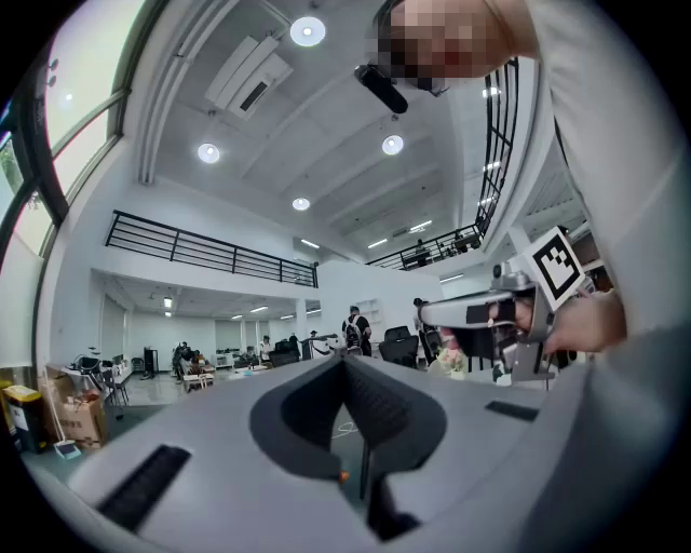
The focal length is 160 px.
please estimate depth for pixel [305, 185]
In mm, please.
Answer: 5372 mm.
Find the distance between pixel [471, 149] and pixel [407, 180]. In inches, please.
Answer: 110.3 in.
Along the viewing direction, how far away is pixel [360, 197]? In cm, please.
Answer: 638.0 cm.
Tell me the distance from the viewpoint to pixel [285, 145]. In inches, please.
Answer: 148.6 in.
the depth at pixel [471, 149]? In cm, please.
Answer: 418.7 cm.
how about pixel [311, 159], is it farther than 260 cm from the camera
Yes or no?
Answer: Yes.
